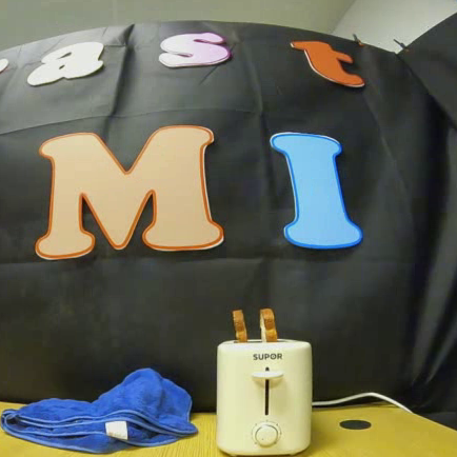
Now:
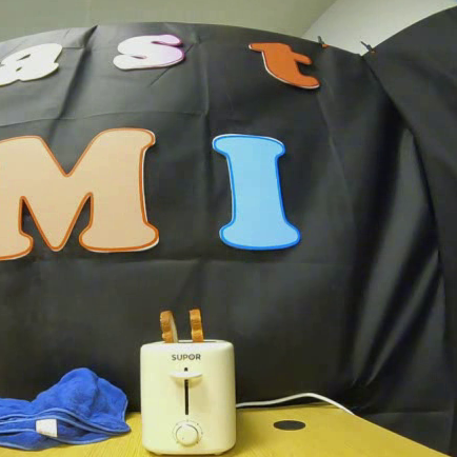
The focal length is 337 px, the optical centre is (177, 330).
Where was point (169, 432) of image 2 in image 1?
[247, 432]
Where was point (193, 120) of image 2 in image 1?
[248, 118]
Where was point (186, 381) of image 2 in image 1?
[267, 381]
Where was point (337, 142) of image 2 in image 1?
[389, 140]
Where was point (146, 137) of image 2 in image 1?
[205, 134]
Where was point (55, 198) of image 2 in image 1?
[116, 195]
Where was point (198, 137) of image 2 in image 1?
[256, 135]
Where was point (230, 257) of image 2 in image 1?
[294, 256]
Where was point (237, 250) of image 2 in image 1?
[302, 248]
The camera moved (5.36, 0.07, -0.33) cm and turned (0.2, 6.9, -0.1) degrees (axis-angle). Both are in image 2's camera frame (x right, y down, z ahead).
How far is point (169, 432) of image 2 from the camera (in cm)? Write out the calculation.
In image 1: (247, 432)
Lens distortion: too large to triangulate
Depth by eye ≈ 44.5 cm
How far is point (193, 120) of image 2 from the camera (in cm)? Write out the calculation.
In image 1: (248, 118)
Lens distortion: too large to triangulate
Depth by eye ≈ 64.9 cm
